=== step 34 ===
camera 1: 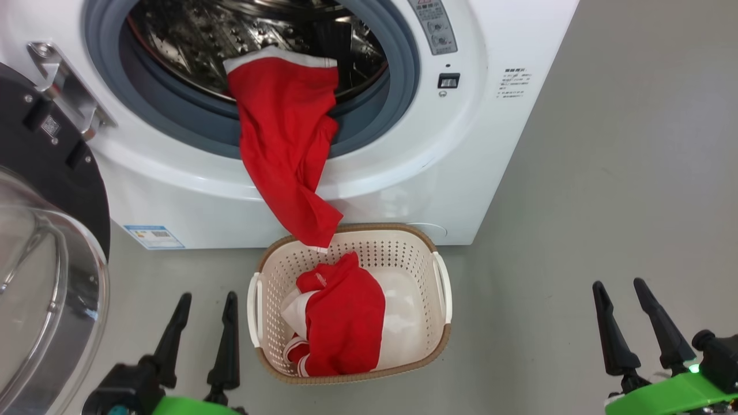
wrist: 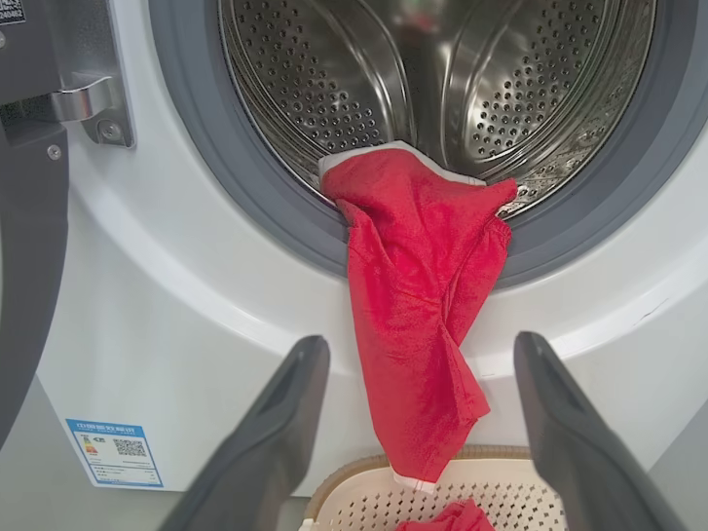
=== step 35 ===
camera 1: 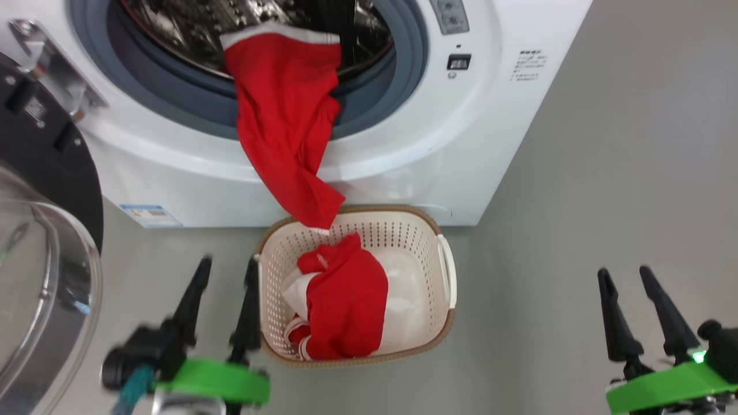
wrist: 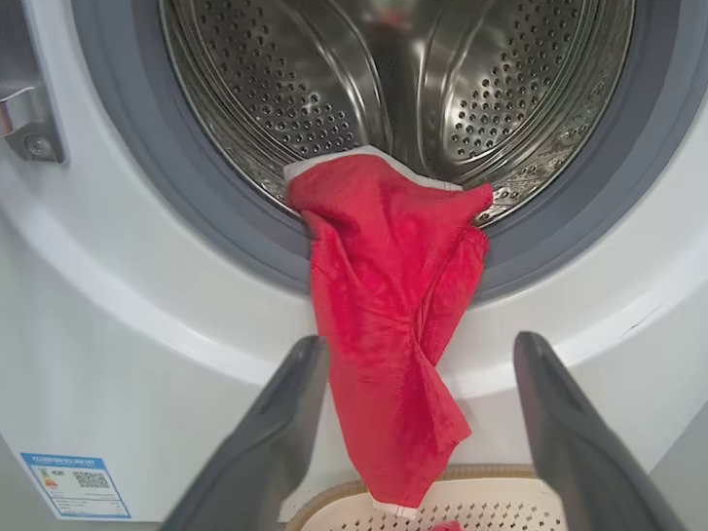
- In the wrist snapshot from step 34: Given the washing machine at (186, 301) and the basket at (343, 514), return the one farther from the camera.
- the basket
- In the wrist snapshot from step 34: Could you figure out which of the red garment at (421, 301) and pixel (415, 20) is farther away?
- pixel (415, 20)
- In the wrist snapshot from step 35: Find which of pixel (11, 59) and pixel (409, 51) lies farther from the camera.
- pixel (409, 51)
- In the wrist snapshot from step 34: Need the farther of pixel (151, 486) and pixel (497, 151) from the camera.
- pixel (497, 151)
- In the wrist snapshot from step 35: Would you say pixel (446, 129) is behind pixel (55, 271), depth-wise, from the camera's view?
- yes
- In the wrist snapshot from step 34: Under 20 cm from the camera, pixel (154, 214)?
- no
